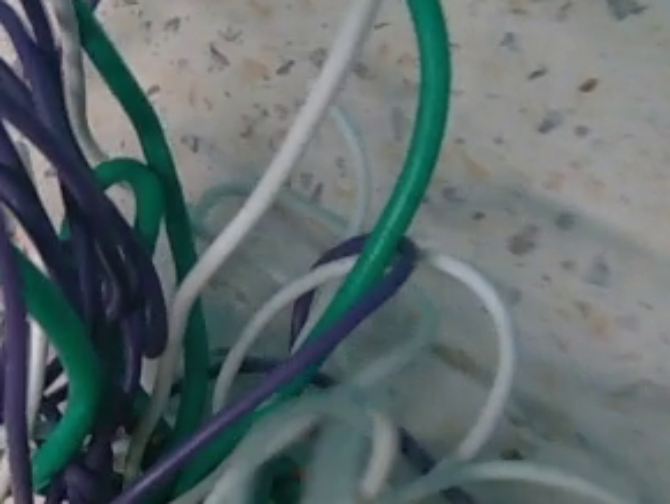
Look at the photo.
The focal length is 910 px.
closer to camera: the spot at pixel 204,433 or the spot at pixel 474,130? The nearer to the camera, of the spot at pixel 204,433 and the spot at pixel 474,130, is the spot at pixel 204,433.
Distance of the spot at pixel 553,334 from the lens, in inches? Looking through the camera, the spot at pixel 553,334 is about 4.6 in away.
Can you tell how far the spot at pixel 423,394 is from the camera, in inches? From the viewpoint of this photo, the spot at pixel 423,394 is 4.6 in away.
